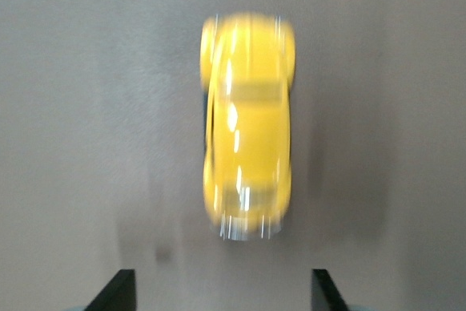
Taken left-right from the claw, the yellow beetle car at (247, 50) is located 1.2 cm to the right.
